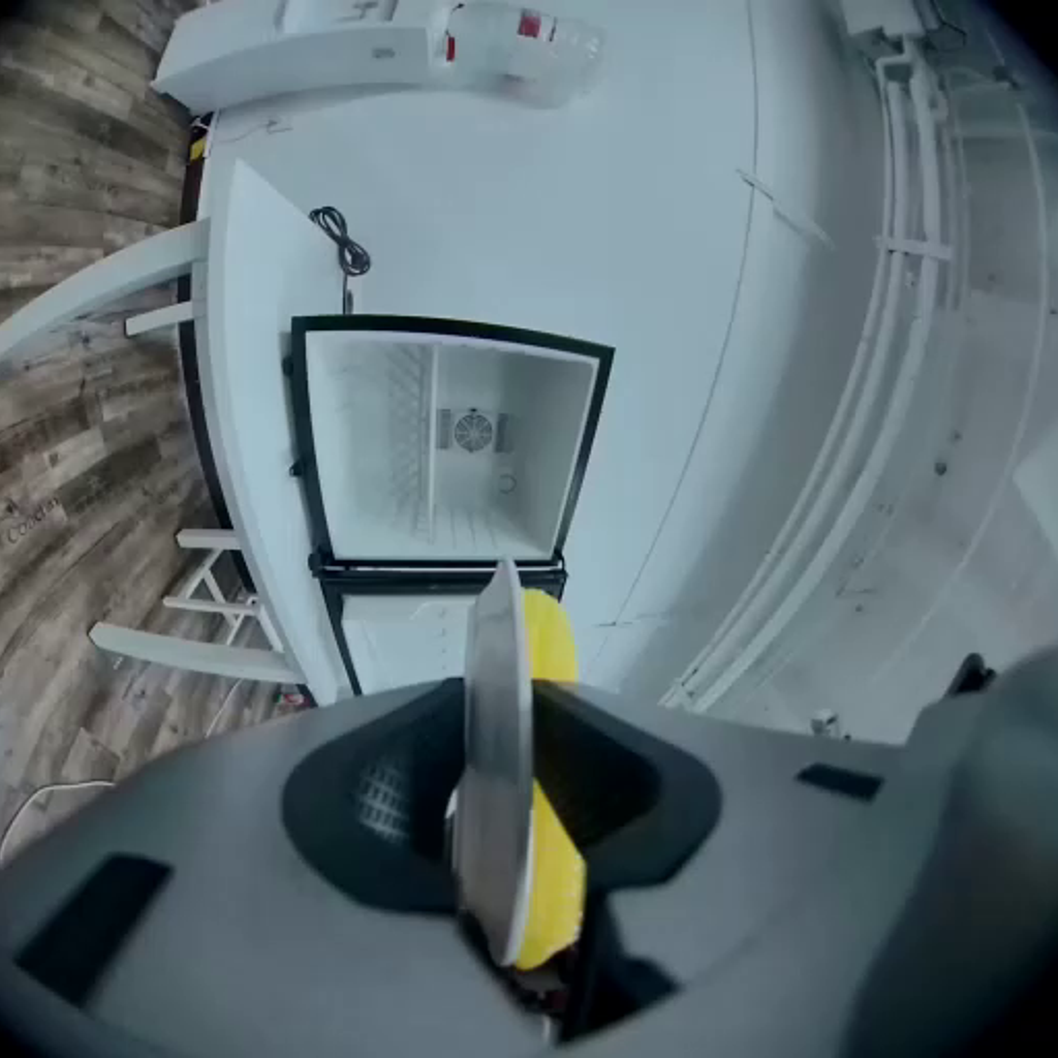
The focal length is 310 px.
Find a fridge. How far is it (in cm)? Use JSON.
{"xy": [447, 439], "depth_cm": 65.7}
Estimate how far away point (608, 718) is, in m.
0.077
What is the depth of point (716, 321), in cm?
100.5
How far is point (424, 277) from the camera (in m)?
0.750
